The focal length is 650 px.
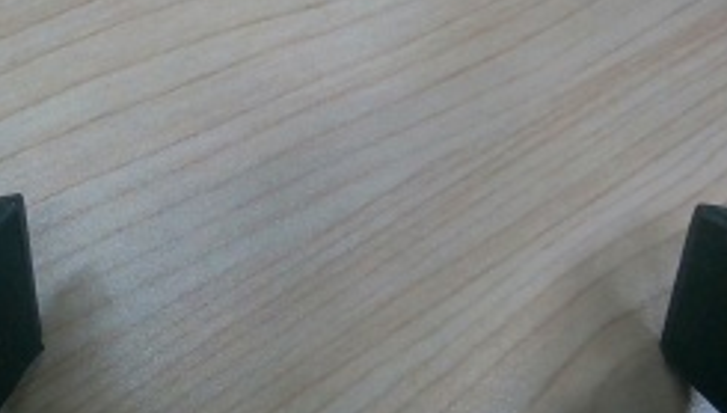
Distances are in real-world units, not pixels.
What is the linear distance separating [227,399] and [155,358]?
0.01m

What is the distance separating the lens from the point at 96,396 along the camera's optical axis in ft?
0.29

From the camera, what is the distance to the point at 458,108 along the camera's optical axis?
0.382 feet

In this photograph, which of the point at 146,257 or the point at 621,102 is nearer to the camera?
the point at 146,257

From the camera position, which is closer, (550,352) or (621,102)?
(550,352)

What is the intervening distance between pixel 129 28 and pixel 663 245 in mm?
100

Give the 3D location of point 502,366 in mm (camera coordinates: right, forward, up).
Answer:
(20, 98, -24)

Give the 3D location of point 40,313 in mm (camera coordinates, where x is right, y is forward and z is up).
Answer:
(-49, 92, -16)

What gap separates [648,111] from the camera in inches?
4.75

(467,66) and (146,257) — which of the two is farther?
(467,66)

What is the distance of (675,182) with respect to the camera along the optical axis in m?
0.12

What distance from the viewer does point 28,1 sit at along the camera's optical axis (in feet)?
0.38

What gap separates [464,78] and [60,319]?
80 millimetres

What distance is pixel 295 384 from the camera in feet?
0.30

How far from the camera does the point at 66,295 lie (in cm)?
9.4

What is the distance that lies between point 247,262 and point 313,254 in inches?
0.41

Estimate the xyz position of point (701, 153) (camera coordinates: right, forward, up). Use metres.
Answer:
(0.058, 0.118, 0.009)

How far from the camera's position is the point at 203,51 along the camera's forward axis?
11.5cm

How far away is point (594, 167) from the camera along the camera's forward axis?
11.4cm

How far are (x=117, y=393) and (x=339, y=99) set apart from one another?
0.199 feet

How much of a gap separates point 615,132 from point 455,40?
0.107 feet
